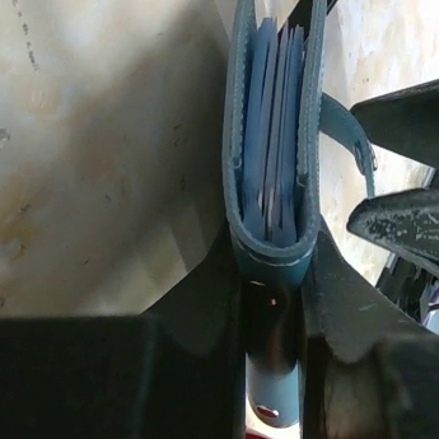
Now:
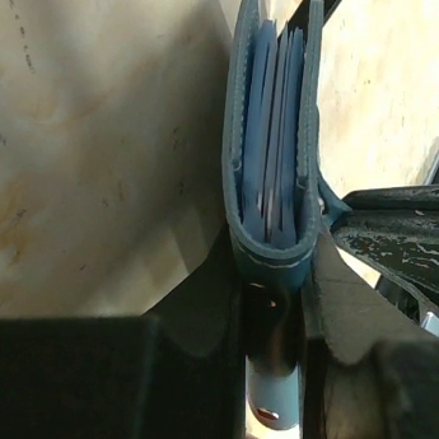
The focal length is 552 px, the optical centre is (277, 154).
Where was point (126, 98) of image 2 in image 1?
[127, 95]
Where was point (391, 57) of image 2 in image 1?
[389, 56]
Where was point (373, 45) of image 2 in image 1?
[371, 43]
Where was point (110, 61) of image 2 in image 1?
[111, 58]
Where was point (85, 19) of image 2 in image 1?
[87, 17]
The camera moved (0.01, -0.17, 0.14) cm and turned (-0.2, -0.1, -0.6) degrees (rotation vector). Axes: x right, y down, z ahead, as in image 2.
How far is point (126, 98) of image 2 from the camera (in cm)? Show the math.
Same point in image 1: (127, 95)
Lens distortion: small
Corrected for the turn = (127, 95) rotated by (0.2, 0.1, 0.6) degrees = (129, 92)
Parallax in y = 92 - 98 = -6 px, too small to triangulate
Estimated depth ~ 12.0 cm
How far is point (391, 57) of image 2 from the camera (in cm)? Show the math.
Same point in image 1: (389, 56)
Lens distortion: small
Corrected for the turn = (389, 56) rotated by (0.2, 0.1, 0.6) degrees = (391, 55)
Parallax in y = 55 - 57 = -2 px, too small to triangulate
Estimated depth ~ 28.9 cm
